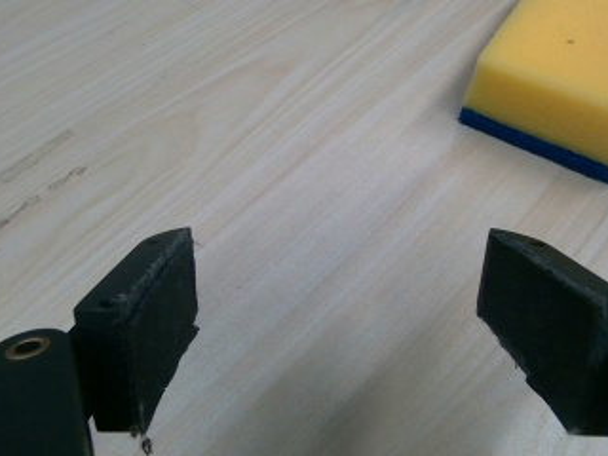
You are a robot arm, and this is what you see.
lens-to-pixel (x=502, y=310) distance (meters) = 0.090
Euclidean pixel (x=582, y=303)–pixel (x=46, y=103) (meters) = 0.248
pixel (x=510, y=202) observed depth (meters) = 0.166
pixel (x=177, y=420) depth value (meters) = 0.135
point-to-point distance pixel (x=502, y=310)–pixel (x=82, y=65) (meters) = 0.243
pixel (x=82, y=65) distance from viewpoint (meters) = 0.229
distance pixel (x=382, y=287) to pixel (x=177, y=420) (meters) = 0.084
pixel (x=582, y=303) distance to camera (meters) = 0.068
